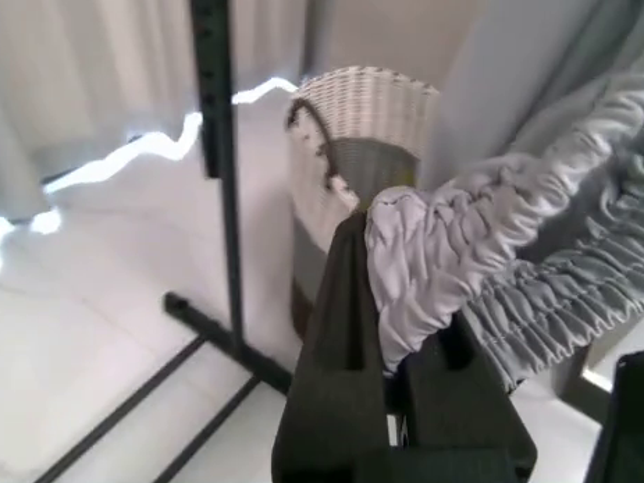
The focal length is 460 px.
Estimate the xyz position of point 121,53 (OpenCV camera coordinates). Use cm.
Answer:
(-49.9, -47.0, 114.5)

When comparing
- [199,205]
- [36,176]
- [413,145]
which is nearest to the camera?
[413,145]

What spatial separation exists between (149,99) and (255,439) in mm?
948

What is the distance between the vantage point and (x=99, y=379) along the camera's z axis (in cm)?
84.8

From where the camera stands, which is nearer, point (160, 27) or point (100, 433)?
point (100, 433)

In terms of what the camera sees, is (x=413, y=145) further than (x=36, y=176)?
No

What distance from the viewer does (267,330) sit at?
95.3 centimetres

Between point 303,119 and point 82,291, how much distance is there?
67.0cm

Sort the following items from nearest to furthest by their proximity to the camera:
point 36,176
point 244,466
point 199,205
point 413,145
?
point 244,466
point 413,145
point 36,176
point 199,205

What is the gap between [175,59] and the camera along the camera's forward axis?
4.134ft

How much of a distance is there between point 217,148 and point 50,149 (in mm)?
763

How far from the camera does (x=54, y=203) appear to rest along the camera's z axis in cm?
114.1

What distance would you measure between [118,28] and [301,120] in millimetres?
769

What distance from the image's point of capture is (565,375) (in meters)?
0.906

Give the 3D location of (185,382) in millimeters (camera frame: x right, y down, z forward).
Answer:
(-253, 262, 854)

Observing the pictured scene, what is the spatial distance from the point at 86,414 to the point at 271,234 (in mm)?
550

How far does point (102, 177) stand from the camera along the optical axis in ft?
4.039

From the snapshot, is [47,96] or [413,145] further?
[47,96]

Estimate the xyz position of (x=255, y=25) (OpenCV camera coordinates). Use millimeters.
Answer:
(-216, -707, 1489)

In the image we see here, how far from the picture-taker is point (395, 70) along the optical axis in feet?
4.393

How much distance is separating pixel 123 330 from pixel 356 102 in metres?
0.655

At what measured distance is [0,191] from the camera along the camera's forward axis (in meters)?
1.020

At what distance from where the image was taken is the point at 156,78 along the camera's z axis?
4.061 feet
